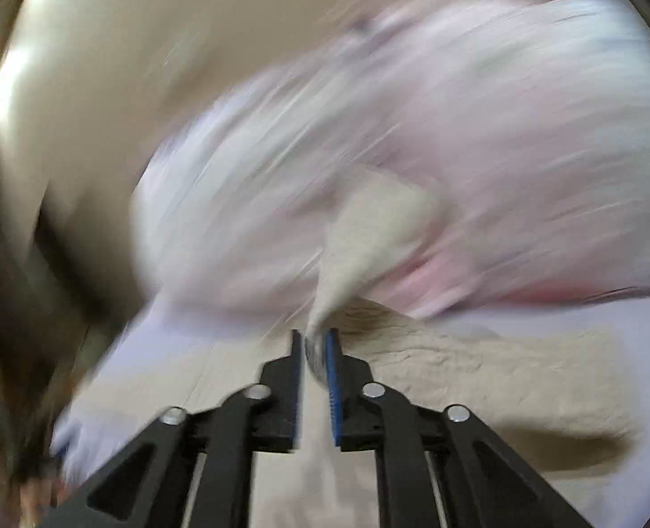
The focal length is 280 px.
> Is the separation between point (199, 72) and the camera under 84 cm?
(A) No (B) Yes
B
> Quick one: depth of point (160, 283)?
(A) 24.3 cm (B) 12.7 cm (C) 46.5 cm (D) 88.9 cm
C
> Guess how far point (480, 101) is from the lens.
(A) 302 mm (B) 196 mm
B
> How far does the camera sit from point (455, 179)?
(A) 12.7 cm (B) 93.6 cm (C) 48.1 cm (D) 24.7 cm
D
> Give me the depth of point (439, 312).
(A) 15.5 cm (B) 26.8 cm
B
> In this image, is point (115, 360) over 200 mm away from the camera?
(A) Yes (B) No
A
